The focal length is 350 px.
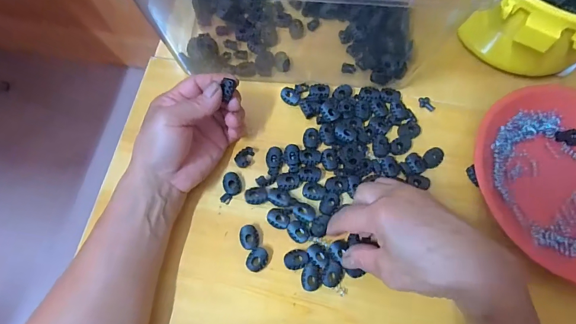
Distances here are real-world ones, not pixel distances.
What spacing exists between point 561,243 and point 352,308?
0.668 ft

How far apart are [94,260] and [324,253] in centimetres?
18.7

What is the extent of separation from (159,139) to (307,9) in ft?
0.82

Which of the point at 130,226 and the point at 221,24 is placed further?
the point at 221,24

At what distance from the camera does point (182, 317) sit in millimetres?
298

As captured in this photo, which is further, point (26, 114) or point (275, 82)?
point (26, 114)

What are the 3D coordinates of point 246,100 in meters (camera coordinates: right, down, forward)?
(-0.045, -0.066, 0.374)

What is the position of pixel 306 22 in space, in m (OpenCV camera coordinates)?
(0.022, -0.164, 0.406)

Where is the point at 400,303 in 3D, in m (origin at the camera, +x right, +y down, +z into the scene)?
(0.097, 0.122, 0.298)

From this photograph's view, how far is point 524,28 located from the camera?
0.31 metres

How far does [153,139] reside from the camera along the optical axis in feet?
0.93

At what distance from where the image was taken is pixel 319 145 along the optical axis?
35.5 cm

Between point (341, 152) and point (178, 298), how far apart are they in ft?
0.67

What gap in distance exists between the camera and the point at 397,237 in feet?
0.78

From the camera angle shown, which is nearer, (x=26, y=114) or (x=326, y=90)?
(x=326, y=90)

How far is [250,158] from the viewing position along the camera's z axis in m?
0.35

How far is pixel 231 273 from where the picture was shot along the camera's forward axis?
313 millimetres

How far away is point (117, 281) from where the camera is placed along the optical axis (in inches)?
10.43

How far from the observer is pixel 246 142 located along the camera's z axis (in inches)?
14.05

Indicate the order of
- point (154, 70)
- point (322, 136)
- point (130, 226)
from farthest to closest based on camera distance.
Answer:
point (154, 70) → point (322, 136) → point (130, 226)

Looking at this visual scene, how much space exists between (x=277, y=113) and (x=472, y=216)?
0.22 m

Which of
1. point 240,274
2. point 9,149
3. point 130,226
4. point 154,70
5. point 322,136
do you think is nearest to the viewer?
point 130,226

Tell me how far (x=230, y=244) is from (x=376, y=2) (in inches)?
12.34
